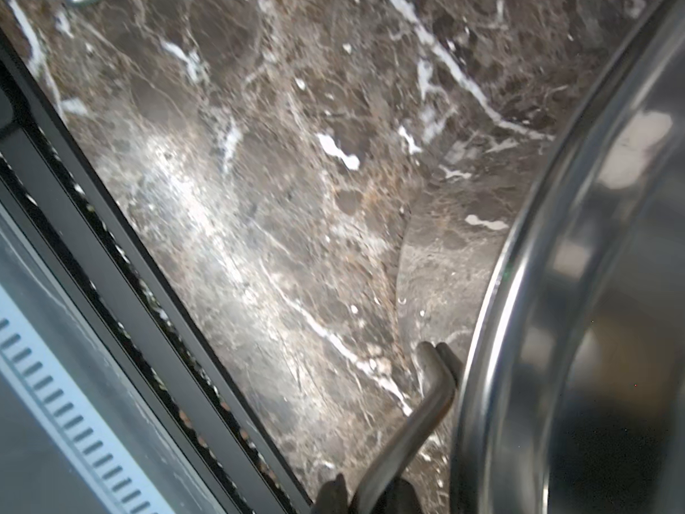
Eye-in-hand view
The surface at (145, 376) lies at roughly 10.8 in from the camera.
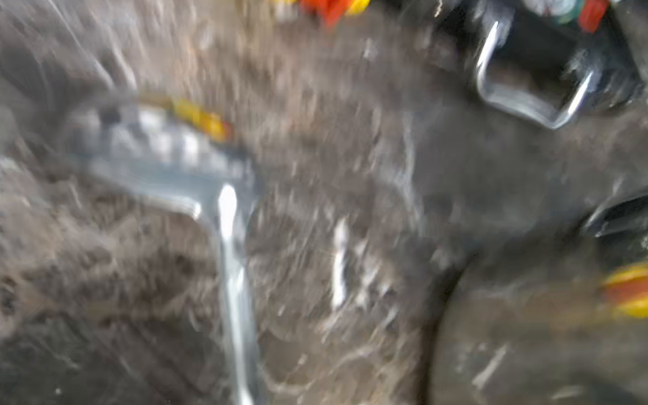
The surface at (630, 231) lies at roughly 7.1 in from the camera.
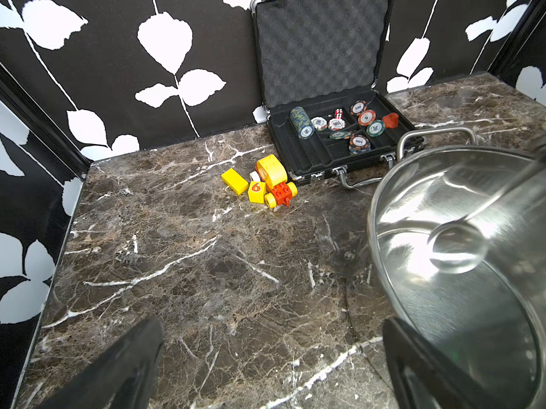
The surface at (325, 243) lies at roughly 15.7 in from the camera.
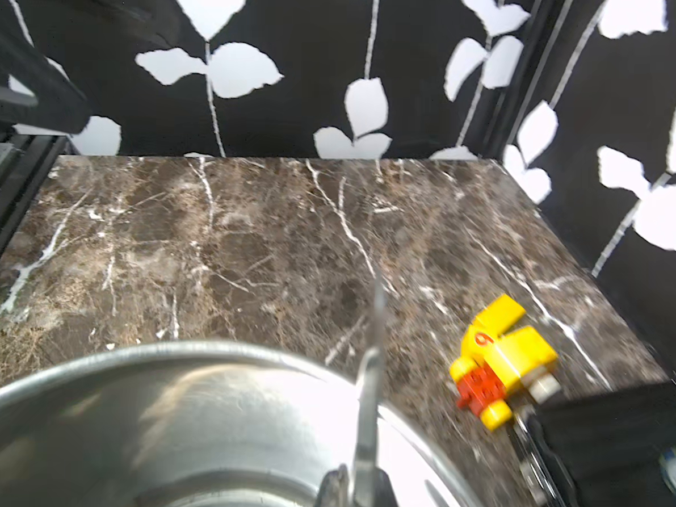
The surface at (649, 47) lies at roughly 17.8 in from the camera.
